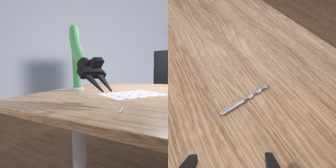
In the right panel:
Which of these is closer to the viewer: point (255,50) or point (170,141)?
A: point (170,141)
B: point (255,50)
A: point (170,141)
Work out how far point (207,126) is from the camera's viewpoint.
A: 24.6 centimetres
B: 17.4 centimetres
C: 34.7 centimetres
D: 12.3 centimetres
B: 17.4 centimetres
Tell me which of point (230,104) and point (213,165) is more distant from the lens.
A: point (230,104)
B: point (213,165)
A: point (230,104)
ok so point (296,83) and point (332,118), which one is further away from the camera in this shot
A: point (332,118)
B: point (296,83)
B: point (296,83)
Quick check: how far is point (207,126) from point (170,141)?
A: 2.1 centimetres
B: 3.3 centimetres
B: 3.3 centimetres
